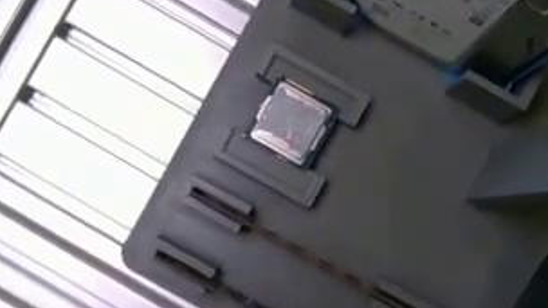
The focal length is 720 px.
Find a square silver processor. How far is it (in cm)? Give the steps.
Location: (291, 125)
Opposite edges: (261, 105), (322, 140)
Size in pixels = √((322 - 261)² + (140 - 105)²) = 70 px
True size ≈ 3.5 cm
Depth = focal length × true size / size in pixels = 720 × 3.5 / 70 = 36.0 cm
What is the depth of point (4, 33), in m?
0.374
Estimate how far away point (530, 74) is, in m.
0.333
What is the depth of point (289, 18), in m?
0.368
